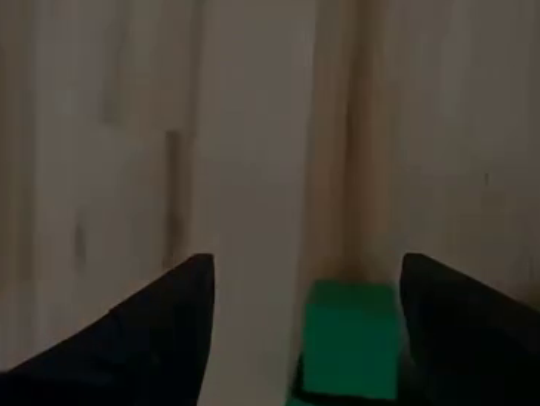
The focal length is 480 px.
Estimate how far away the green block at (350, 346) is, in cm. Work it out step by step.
Actual size ≈ 3.7 cm
Edge pixels: (347, 395), (356, 284)
Apparent size = √((356 - 347)² + (395 - 284)²) = 111 px
Distance = focal length · actual size / apparent size = 480 · 3.7 / 111 = 16.0 cm
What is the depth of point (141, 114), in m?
0.18
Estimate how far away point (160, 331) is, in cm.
7.0
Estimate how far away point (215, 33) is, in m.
0.17
